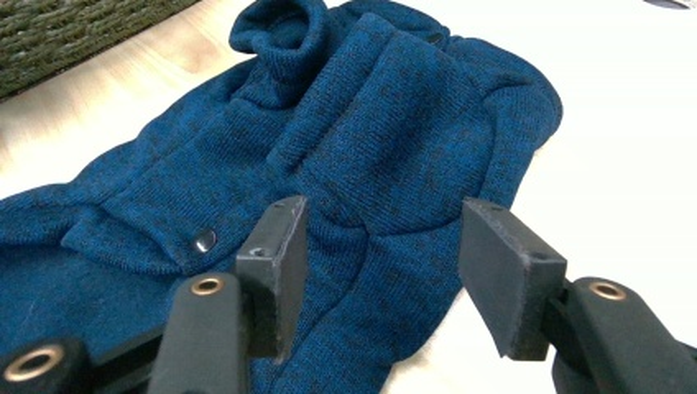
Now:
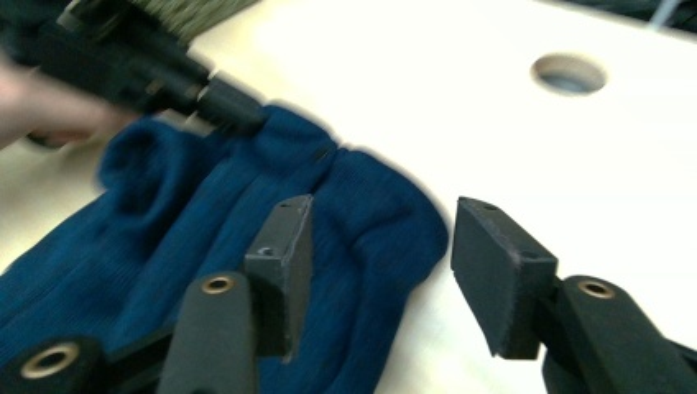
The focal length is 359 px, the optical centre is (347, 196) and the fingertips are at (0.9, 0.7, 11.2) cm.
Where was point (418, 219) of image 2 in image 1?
[539, 89]
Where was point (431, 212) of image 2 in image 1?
[548, 88]
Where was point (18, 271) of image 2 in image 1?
[151, 132]
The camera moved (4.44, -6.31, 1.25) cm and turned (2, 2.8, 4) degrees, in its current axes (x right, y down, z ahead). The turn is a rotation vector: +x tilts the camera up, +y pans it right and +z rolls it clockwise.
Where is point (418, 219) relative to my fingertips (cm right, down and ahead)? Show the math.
In image 1: (539, 89)
Lens distortion: small
With the camera's turn undone = (539, 89) rotated by (-2, -2.8, -4) degrees = (508, 93)
Disparity in y = 93 - 219 = -126 px
Pixels from centre = 93 - 196 = -103 px
Depth = (focal length * move down - pixels from centre * move ahead) / disparity = (359 * (-6.31) - (-103) * 1.25) / (-126) = (-2265.29 - (-128.75)) / (-126) = -2136.54 / (-126) = 17.0 cm
Right of the camera = (x - centre x) * depth / focal length = (418 - 347) * 17.0 / 359 = 3.4 cm
Down from the camera = (y - centre y) * depth / focal length = (219 - 196) * 17.0 / 359 = 1.1 cm
From the fingertips = (right, down, depth) - fingertips = (3.4, 1.1, 17.0) - (0.9, 0.7, 11.2) = (2.5, 0.4, 5.8) cm
Between the fingers? no
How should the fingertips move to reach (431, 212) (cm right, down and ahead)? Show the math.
In image 1: (548, 88)
Lens distortion: small
With the camera's turn undone = (548, 88) rotated by (-2, -2.8, -4) degrees = (516, 91)
Disparity in y = 91 - 212 = -121 px
Pixels from centre = 91 - 196 = -105 px
Depth = (focal length * move down - pixels from centre * move ahead) / disparity = (359 * (-6.31) - (-105) * 1.25) / (-121) = (-2265.29 - (-131.25)) / (-121) = -2134.04 / (-121) = 17.6 cm
Right of the camera = (x - centre x) * depth / focal length = (431 - 347) * 17.6 / 359 = 4.1 cm
Down from the camera = (y - centre y) * depth / focal length = (212 - 196) * 17.6 / 359 = 0.8 cm
From the fingertips = (right, down, depth) - fingertips = (4.1, 0.8, 17.6) - (0.9, 0.7, 11.2) = (3.2, 0.1, 6.4) cm
Between the fingers? no
